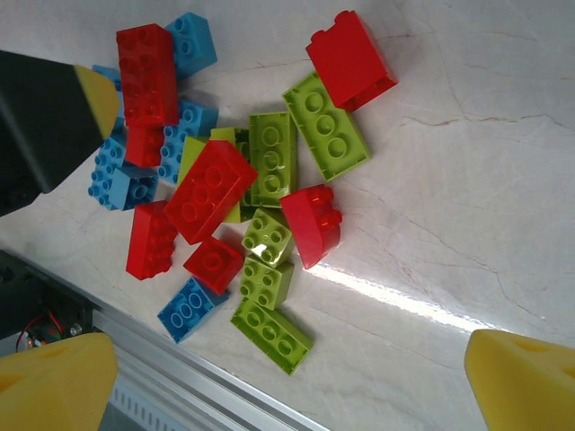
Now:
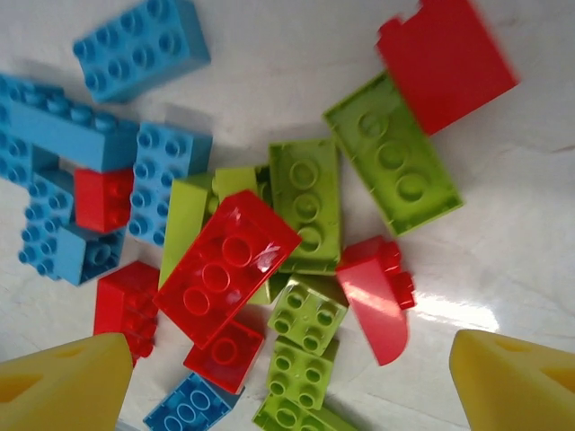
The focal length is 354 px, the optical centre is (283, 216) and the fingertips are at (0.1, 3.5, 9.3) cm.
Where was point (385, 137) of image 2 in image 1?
[321, 112]
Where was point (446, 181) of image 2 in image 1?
[359, 143]
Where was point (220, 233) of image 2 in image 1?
[205, 165]
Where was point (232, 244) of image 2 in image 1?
[211, 172]
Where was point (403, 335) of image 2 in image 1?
[321, 247]
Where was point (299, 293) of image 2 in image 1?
[261, 219]
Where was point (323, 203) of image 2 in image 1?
[283, 157]
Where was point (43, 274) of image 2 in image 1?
[102, 204]
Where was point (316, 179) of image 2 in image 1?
[278, 140]
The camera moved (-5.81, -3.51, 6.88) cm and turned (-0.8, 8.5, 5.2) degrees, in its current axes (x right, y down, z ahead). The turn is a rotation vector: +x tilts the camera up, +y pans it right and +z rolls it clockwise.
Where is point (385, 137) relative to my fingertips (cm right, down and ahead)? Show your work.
Match in image 1: (321, 112)
Lens distortion: small
Without the rotation = (321, 112) rotated by (0.8, -8.5, -5.2) degrees = (259, 106)
Parallax in x = 259 − 385 = -126 px
Pixels from centre = 259 − 283 = -24 px
Depth = (focal length × move right − pixels from centre × move ahead) / parallax = (354 × (-5.81) − (-24) × 6.88) / (-126) = (-2056.74 − (-165.12)) / (-126) = -1891.62 / (-126) = 15.0 cm
Right of the camera = (x − centre x) × depth / focal length = (385 − 283) × 15.0 / 354 = 4.3 cm
Down from the camera = (y − centre y) × depth / focal length = (137 − 216) × 15.0 / 354 = -3.3 cm
From the fingertips = (right, down, depth) − fingertips = (4.3, -3.3, 15.0) − (0.1, 3.5, 9.3) = (4.2, -6.8, 5.7) cm
Between the fingers? no
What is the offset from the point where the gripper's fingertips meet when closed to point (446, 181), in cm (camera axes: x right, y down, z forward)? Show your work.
Match in image 1: (359, 143)
Lens distortion: small
Without the rotation = (359, 143) rotated by (0.8, -8.5, -5.2) degrees = (299, 135)
Parallax in x = 299 − 446 = -147 px
Pixels from centre = 299 − 283 = 16 px
Depth = (focal length × move right − pixels from centre × move ahead) / parallax = (354 × (-5.81) − 16 × 6.88) / (-147) = (-2056.74 − 110.08) / (-147) = -2166.82 / (-147) = 14.7 cm
Right of the camera = (x − centre x) × depth / focal length = (446 − 283) × 14.7 / 354 = 6.8 cm
Down from the camera = (y − centre y) × depth / focal length = (181 − 216) × 14.7 / 354 = -1.5 cm
From the fingertips = (right, down, depth) − fingertips = (6.8, -1.5, 14.7) − (0.1, 3.5, 9.3) = (6.7, -5.0, 5.4) cm
Between the fingers? no
